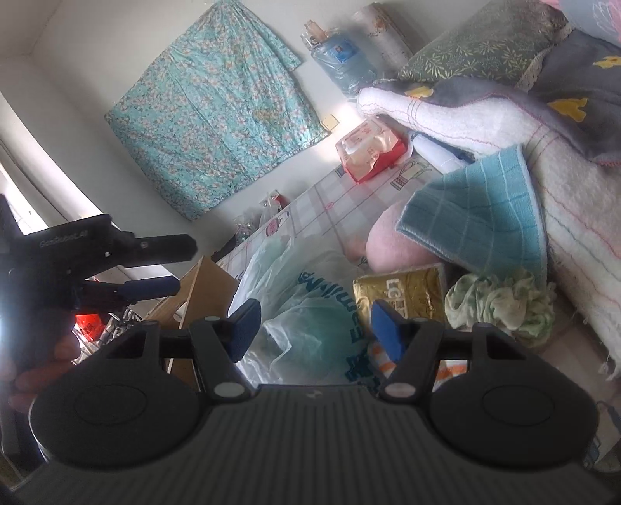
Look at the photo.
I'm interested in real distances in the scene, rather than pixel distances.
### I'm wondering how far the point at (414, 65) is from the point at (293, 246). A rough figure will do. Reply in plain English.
16 in or so.

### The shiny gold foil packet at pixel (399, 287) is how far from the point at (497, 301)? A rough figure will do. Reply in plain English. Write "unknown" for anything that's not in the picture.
Somewhere around 3 in.

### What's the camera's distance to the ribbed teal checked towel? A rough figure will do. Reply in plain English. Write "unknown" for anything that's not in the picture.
Maybe 10 in.

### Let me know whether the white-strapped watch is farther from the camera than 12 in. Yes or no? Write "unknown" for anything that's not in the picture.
unknown

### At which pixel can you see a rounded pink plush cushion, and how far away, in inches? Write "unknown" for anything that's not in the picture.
(392, 248), 9 in

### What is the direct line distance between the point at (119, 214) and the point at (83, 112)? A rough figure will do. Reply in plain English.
I get 41 in.

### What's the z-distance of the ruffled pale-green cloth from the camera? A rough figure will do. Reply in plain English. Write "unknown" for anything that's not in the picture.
The depth is 6 in.

